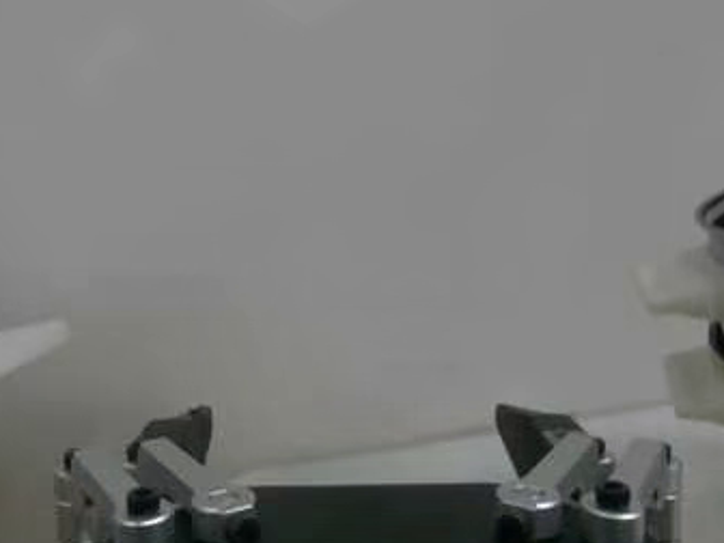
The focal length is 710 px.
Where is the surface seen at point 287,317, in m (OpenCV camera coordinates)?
(-0.078, 0.047, 0.725)

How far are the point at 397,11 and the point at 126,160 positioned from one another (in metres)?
0.31

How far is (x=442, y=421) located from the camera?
0.73 metres

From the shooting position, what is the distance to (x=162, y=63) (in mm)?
689

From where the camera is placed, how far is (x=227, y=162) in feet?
2.30

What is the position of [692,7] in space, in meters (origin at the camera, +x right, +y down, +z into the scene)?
(0.288, -0.231, 0.627)

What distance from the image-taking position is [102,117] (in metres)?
0.71

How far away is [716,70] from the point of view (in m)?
0.64

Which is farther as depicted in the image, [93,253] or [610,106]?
[93,253]

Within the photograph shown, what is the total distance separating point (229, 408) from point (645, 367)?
1.374 ft

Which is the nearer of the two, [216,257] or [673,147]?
[673,147]

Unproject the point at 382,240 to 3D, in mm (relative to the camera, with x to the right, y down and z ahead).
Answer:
(19, -31, 698)

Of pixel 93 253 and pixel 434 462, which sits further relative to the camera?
pixel 93 253

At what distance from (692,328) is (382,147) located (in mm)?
338

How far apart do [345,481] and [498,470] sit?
0.14 m

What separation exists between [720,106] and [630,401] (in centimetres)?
28.5

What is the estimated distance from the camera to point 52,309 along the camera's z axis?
752 mm

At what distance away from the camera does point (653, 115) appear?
0.65 meters

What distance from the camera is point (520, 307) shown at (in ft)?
2.28

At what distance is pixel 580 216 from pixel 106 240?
1.564 ft

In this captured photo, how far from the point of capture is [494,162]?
2.207ft
